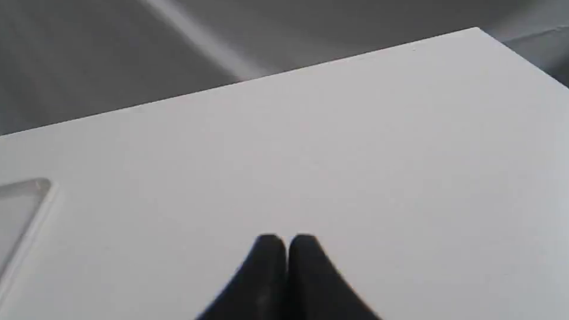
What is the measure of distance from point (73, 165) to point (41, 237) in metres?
0.125

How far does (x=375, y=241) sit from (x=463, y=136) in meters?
0.172

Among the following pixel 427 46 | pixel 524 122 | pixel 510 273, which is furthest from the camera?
pixel 427 46

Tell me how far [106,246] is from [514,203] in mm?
332

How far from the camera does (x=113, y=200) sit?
1.649 feet

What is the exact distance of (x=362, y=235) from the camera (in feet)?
1.341

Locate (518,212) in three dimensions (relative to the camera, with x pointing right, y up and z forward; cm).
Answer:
(17.9, -4.0, 40.7)

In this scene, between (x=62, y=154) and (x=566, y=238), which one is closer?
(x=566, y=238)

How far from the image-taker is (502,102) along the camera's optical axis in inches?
21.88

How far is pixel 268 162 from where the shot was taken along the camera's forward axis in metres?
0.522

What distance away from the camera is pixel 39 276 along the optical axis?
16.58 inches

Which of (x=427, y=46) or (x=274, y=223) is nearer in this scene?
(x=274, y=223)

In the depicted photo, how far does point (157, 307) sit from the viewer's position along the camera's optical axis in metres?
0.373

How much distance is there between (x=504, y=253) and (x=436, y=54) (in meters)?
0.384

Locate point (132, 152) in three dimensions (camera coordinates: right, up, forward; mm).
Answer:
(-167, 8, 581)

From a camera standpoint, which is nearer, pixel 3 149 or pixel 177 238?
pixel 177 238

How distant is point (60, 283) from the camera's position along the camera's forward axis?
0.411 meters

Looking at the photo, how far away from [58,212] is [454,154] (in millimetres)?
373

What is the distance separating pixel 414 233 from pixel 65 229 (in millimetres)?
302

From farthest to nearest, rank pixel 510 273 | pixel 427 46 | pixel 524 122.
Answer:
pixel 427 46 > pixel 524 122 > pixel 510 273

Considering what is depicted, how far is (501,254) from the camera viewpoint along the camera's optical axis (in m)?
0.371

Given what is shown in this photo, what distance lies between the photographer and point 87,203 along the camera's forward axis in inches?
19.90

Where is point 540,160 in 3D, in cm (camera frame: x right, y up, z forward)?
(22.0, -0.1, 46.0)
